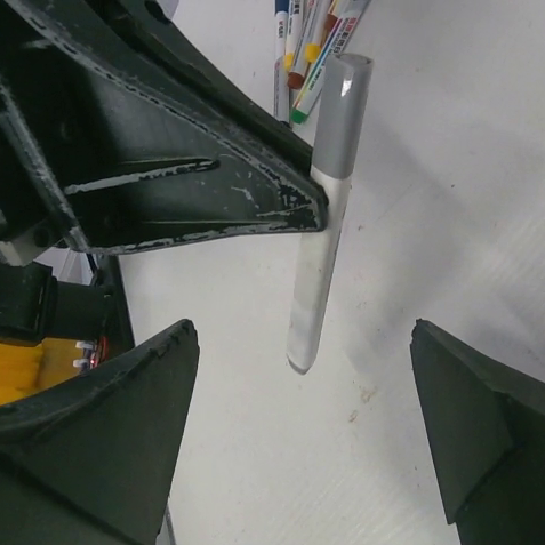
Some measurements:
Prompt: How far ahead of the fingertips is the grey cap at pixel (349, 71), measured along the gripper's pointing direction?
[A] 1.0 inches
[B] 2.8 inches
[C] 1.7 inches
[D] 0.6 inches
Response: A

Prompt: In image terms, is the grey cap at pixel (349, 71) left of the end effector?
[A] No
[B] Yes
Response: A

